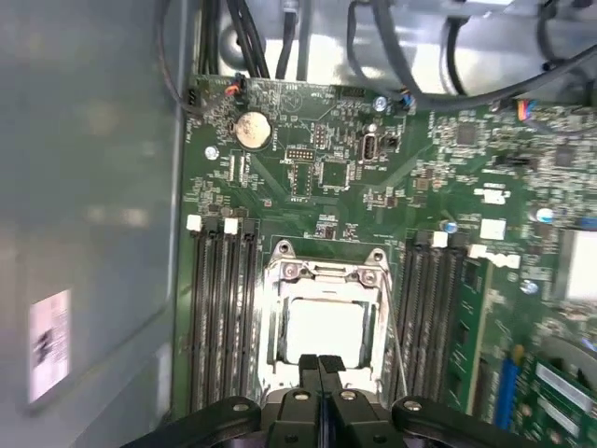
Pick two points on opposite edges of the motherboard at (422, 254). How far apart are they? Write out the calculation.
Real span: about 23.7 cm
Edge pixels: (178, 246), (577, 260)
Apparent span = sqrt((577 - 178)^2 + (260 - 246)^2) = 399 px
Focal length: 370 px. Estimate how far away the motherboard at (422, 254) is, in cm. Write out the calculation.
Distance = focal length * real span / apparent span = 370 * 23.7 / 399 = 22.0 cm
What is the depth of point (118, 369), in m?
0.17
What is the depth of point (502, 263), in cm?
22.4
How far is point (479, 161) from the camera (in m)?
0.22
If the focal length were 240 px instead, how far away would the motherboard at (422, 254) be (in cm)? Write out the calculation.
Distance = focal length * real span / apparent span = 240 * 23.7 / 399 = 14.3 cm
